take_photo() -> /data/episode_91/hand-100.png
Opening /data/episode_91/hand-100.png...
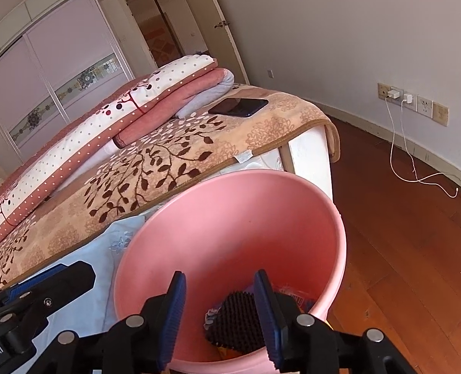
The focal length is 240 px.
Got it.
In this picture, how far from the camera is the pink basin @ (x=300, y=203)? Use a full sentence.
Along the camera's viewing axis, the pink basin @ (x=300, y=203) is 0.234 m out.

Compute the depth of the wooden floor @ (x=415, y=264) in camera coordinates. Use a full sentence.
The wooden floor @ (x=415, y=264) appears at a camera distance of 0.530 m.

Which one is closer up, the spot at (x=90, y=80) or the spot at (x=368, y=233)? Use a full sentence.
From the camera's viewpoint, the closer of the spot at (x=90, y=80) and the spot at (x=368, y=233) is the spot at (x=368, y=233).

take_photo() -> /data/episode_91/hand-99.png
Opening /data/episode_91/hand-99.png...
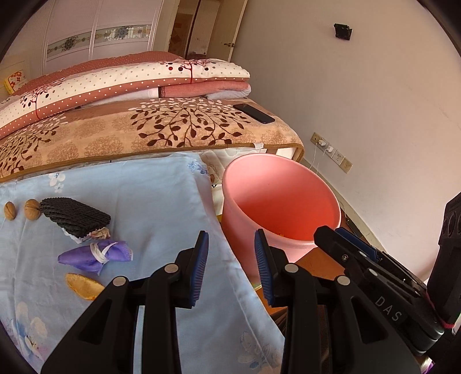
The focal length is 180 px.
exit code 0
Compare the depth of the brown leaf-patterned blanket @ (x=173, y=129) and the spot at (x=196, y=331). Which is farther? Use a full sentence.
Comparing the brown leaf-patterned blanket @ (x=173, y=129) with the spot at (x=196, y=331), the object at greater depth is the brown leaf-patterned blanket @ (x=173, y=129).

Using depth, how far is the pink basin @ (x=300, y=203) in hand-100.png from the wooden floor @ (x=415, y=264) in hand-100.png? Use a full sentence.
In the real scene, the pink basin @ (x=300, y=203) in hand-100.png and the wooden floor @ (x=415, y=264) in hand-100.png are separated by 0.616 m, point to point.

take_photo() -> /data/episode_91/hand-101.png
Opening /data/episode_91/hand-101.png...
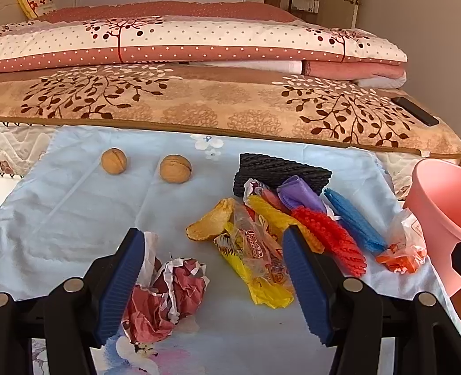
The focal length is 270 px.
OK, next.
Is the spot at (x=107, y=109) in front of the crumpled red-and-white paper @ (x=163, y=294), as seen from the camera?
nope

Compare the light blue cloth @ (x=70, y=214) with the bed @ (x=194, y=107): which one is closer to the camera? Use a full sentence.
Of the light blue cloth @ (x=70, y=214) and the bed @ (x=194, y=107), nearest the camera position is the light blue cloth.

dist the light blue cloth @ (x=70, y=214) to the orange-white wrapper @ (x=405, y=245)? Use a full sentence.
In the real scene, the light blue cloth @ (x=70, y=214) and the orange-white wrapper @ (x=405, y=245) are separated by 0.361 m, point to point.

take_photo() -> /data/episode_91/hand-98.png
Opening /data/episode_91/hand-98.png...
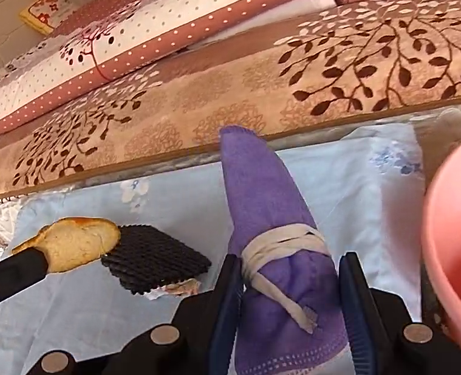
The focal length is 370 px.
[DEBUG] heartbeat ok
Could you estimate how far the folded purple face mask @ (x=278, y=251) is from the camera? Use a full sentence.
The folded purple face mask @ (x=278, y=251) lies at roughly 0.118 m from the camera.

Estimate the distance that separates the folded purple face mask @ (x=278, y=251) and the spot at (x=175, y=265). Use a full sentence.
The folded purple face mask @ (x=278, y=251) and the spot at (x=175, y=265) sit about 0.185 m from each other.

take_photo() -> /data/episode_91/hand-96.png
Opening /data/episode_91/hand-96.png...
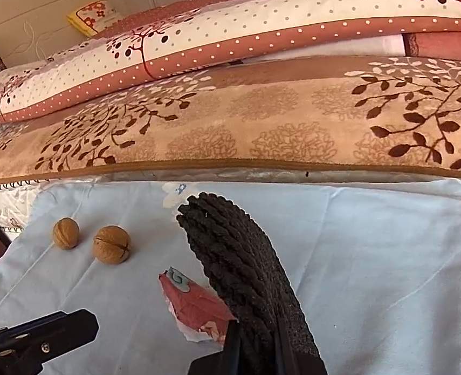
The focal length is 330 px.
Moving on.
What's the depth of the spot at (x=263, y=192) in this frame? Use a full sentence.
In this image, the depth of the spot at (x=263, y=192) is roughly 0.295 m.

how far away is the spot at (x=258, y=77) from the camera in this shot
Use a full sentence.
In this image, the depth of the spot at (x=258, y=77) is roughly 0.535 m.

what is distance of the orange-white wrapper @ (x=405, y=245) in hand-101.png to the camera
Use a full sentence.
The orange-white wrapper @ (x=405, y=245) in hand-101.png sits 0.239 m from the camera.

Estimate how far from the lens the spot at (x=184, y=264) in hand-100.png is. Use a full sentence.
The spot at (x=184, y=264) in hand-100.png is at a depth of 0.292 m.

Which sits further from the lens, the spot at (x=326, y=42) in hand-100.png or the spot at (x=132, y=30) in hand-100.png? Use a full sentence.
Of the spot at (x=132, y=30) in hand-100.png and the spot at (x=326, y=42) in hand-100.png, the one farther from the camera is the spot at (x=132, y=30) in hand-100.png.

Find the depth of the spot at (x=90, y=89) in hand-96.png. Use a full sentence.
The camera depth at the spot at (x=90, y=89) in hand-96.png is 0.734 m.

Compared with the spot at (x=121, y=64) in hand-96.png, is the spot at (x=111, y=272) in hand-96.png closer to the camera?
yep

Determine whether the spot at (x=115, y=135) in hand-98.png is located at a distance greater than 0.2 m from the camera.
yep

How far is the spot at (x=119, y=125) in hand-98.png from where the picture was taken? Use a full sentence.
The range from the camera to the spot at (x=119, y=125) in hand-98.png is 0.600 m.

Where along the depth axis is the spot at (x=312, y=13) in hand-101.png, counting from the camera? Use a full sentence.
The spot at (x=312, y=13) in hand-101.png has a depth from the camera of 2.973 m.

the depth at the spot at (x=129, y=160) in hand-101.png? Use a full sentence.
The picture puts the spot at (x=129, y=160) in hand-101.png at a depth of 0.350 m.

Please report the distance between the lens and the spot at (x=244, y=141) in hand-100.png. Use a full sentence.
The spot at (x=244, y=141) in hand-100.png sits 0.439 m from the camera.

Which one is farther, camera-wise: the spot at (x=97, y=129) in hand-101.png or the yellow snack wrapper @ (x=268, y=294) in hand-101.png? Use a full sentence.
Measured from the camera, the farther of the spot at (x=97, y=129) in hand-101.png and the yellow snack wrapper @ (x=268, y=294) in hand-101.png is the spot at (x=97, y=129) in hand-101.png.

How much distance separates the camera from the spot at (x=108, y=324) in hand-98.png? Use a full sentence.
Relative to the camera, the spot at (x=108, y=324) in hand-98.png sits at a depth of 0.312 m.

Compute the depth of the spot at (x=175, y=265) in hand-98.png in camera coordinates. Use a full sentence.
Relative to the camera, the spot at (x=175, y=265) in hand-98.png sits at a depth of 0.289 m.

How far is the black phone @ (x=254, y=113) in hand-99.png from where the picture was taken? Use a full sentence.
The z-distance from the camera to the black phone @ (x=254, y=113) in hand-99.png is 0.577 m.

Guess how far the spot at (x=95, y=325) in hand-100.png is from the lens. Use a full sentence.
The spot at (x=95, y=325) in hand-100.png has a depth from the camera of 0.193 m.

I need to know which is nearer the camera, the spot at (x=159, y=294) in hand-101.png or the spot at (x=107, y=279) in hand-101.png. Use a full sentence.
Of the spot at (x=159, y=294) in hand-101.png and the spot at (x=107, y=279) in hand-101.png, the shallower in depth is the spot at (x=107, y=279) in hand-101.png.

